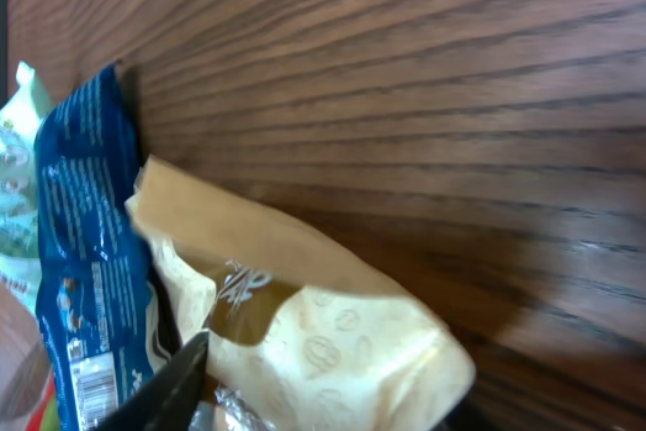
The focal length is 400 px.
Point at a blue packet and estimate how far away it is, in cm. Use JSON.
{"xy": [98, 311], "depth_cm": 14.3}
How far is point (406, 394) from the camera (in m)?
0.070
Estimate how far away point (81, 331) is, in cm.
14.0
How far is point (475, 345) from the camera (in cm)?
9.3
